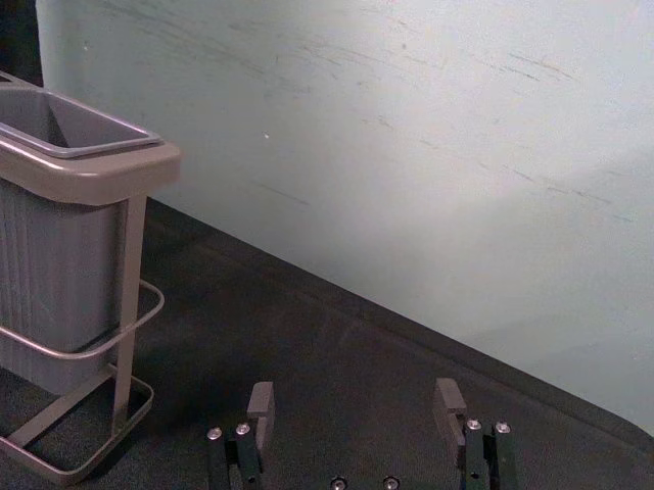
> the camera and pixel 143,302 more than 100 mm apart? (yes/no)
yes
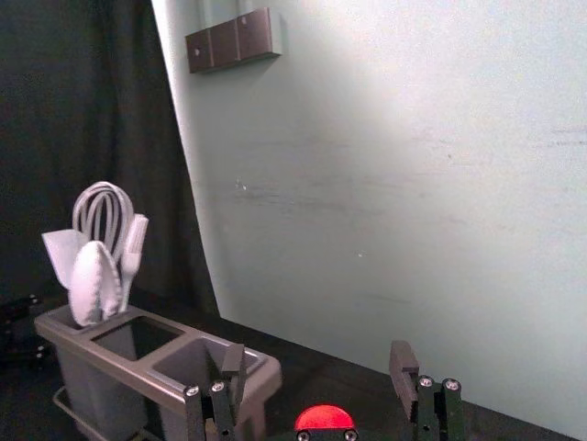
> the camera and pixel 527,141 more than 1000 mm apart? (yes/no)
no
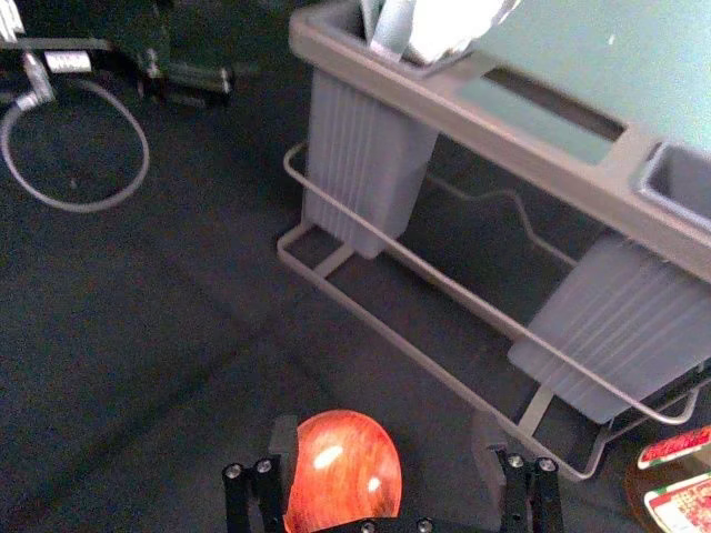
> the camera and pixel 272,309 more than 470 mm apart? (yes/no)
no
